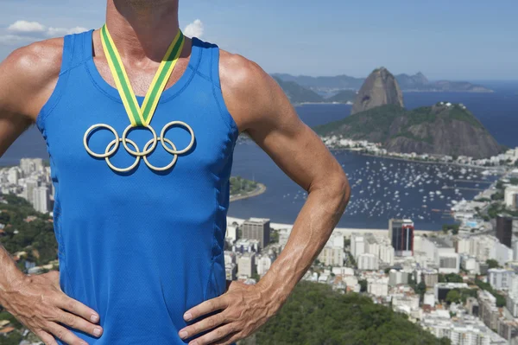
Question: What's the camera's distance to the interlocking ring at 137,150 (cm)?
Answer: 203.2 cm

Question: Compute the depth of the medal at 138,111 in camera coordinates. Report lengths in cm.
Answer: 203.8 cm

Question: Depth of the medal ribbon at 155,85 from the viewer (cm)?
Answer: 207.1 cm

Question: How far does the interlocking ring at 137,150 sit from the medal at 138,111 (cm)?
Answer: 7.8 cm

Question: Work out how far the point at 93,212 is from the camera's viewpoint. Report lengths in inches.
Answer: 81.0 in

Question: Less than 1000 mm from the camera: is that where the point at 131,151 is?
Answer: No

